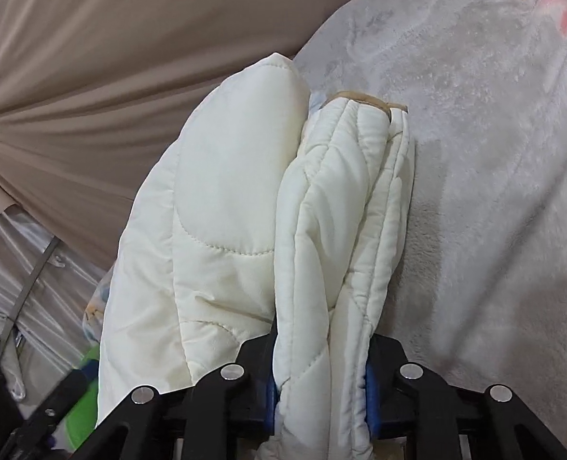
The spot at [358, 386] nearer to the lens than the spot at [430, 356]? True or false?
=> true
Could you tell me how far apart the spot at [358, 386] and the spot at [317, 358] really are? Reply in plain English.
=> It's about 0.6 in.
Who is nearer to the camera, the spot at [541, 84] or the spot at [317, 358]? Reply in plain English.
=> Pretty sure it's the spot at [317, 358].
